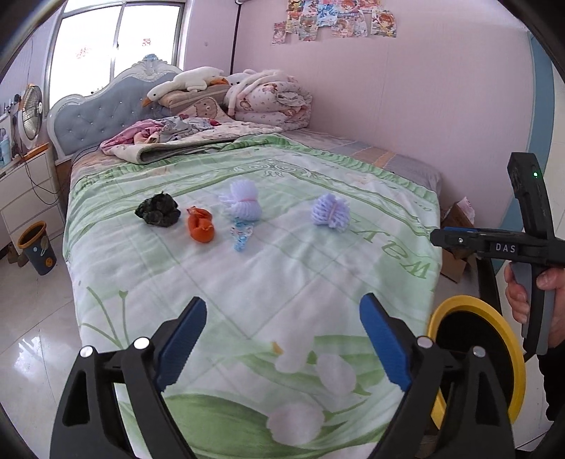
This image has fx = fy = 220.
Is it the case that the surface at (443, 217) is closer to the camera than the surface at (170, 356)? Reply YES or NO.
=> NO.
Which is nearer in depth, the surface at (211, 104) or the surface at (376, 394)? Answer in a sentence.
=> In this photo, of the surface at (211, 104) and the surface at (376, 394), the one closer to the camera is the surface at (376, 394).
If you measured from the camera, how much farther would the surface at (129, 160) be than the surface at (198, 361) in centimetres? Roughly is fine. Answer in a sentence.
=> Relative to the camera, the surface at (129, 160) is deeper than the surface at (198, 361) by 48cm.
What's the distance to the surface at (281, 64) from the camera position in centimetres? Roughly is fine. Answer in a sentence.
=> Looking through the camera, the surface at (281, 64) is about 160cm away.
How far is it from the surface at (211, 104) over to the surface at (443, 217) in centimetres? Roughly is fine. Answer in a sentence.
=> A string stretched from the surface at (211, 104) to the surface at (443, 217) would measure 187cm.
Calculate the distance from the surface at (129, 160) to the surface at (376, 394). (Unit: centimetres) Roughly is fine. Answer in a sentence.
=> The vector from the surface at (129, 160) to the surface at (376, 394) has a length of 97cm.
